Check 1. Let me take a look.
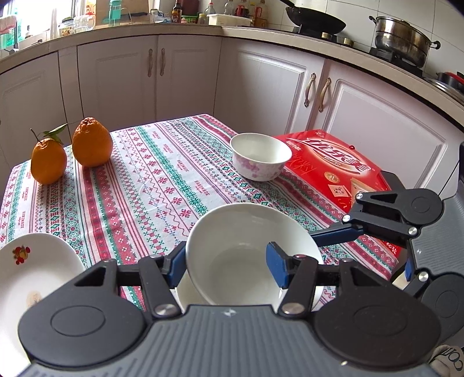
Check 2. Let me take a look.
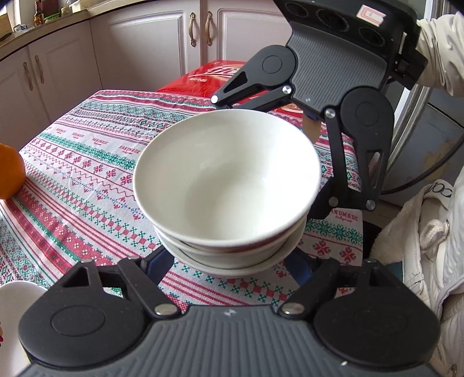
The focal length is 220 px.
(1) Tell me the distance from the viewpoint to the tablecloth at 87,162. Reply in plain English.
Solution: The tablecloth at 87,162 has a depth from the camera of 25.7 centimeters.
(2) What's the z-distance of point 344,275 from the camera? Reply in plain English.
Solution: Measured from the camera, point 344,275 is 9.3 centimeters away.
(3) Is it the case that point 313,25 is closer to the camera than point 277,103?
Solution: Yes
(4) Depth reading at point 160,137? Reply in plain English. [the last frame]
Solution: From the lens, point 160,137 is about 14.1 centimeters away.
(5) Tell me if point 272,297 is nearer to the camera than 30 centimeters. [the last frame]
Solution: Yes
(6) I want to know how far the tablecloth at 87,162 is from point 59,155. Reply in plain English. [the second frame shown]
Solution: Measured in 3D, the distance from the tablecloth at 87,162 to point 59,155 is 8.1 centimeters.
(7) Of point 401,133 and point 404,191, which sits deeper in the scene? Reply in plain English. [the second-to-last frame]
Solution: Out of point 401,133 and point 404,191, the one further from the camera is point 401,133.
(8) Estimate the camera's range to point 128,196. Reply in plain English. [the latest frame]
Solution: The range from the camera to point 128,196 is 22.2 centimeters.
